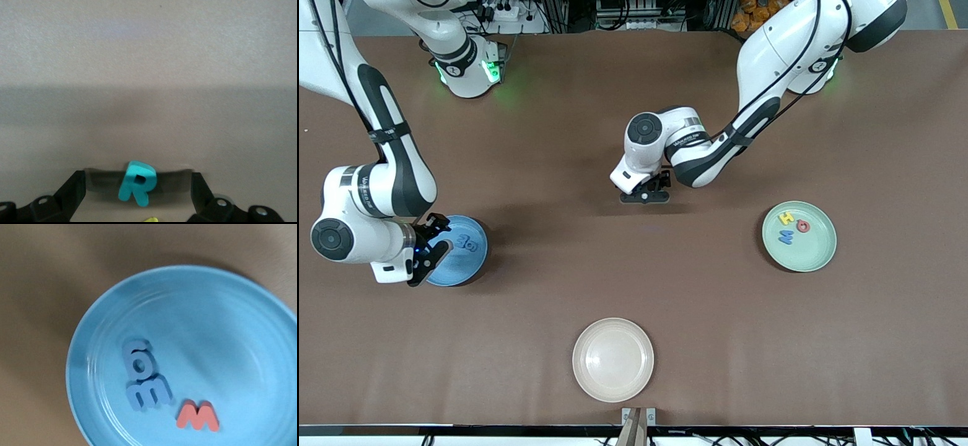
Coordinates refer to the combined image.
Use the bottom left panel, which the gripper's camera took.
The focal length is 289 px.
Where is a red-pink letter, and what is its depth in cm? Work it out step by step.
Position in the image: (198, 416)
Edges: (178, 413), (216, 417)
Apparent span = √((216 − 178)² + (417 − 413)²) = 38 px
Physical span ≈ 3.1 cm
Depth = focal length × physical span ÷ apparent span = 289 × 3.1 ÷ 38 = 23.6 cm
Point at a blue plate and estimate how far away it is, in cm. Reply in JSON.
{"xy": [267, 367], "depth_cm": 21.3}
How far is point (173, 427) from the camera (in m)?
0.247
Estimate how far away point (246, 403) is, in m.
0.226
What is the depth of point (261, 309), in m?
0.195
